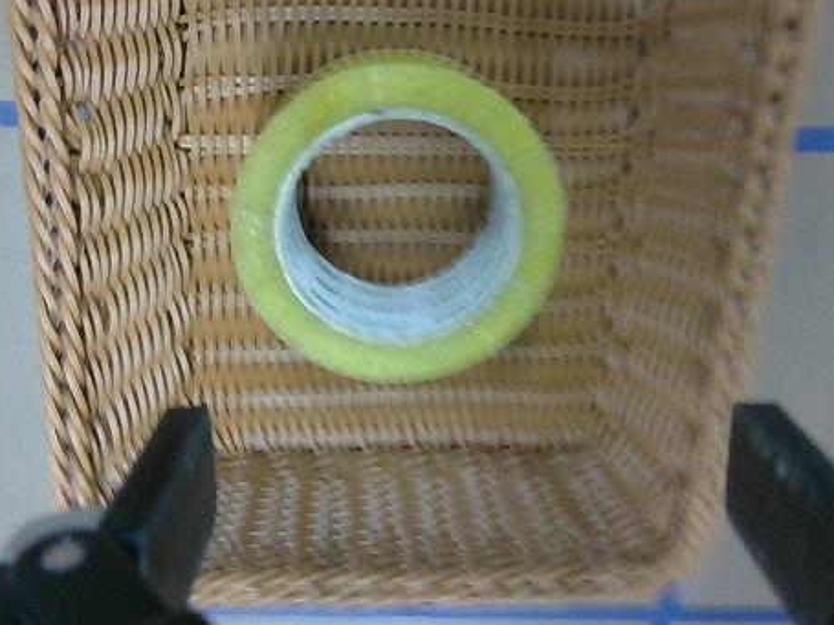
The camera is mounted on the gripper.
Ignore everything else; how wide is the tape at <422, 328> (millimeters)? 110 millimeters.
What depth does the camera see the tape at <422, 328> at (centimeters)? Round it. 30 centimeters.
